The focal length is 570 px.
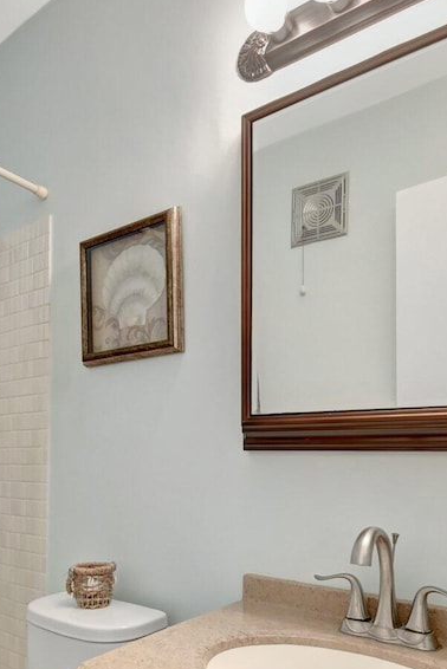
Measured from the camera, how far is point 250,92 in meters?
1.45

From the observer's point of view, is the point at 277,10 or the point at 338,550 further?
the point at 277,10

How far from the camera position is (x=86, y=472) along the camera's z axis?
1675mm

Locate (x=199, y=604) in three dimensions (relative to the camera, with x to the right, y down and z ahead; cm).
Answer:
(-6, 67, 134)

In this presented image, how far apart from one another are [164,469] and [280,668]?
610 mm

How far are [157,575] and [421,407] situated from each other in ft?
2.67

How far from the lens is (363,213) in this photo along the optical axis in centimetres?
121

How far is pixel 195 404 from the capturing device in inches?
56.7

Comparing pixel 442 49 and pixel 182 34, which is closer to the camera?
pixel 442 49

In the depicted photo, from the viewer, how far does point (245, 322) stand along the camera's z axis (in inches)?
52.6

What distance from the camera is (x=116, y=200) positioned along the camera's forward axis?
1.73m

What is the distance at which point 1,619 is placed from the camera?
1.85 m

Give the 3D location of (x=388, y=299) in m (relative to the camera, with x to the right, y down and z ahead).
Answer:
(0.32, -0.06, 1.15)

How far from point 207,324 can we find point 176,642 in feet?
2.47

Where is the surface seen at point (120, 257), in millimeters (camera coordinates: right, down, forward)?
(-302, -217, 1676)

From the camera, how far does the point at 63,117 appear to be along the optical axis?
1943 millimetres

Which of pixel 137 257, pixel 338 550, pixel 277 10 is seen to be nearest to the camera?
pixel 338 550

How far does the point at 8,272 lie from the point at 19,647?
130 centimetres

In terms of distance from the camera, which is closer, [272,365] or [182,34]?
[272,365]

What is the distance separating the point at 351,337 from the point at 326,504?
349 millimetres

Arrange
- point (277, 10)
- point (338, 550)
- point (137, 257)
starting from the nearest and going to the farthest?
point (338, 550), point (277, 10), point (137, 257)

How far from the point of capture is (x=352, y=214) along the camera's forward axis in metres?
1.23

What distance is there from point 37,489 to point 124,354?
0.61 meters
